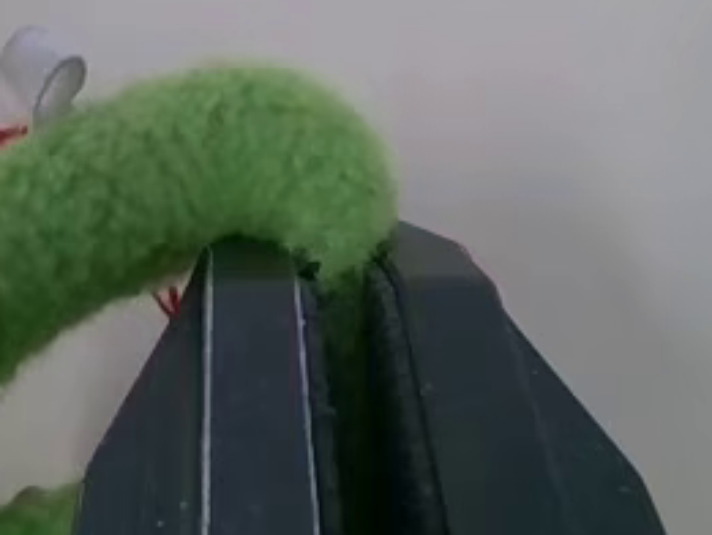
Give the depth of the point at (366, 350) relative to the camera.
8.0 cm

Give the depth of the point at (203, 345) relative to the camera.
7.4 cm

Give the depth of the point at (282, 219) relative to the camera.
8.5 cm

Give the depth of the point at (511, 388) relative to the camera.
7.1 cm

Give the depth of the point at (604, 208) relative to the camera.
15.0 cm

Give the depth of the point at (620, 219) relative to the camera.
14.9 cm

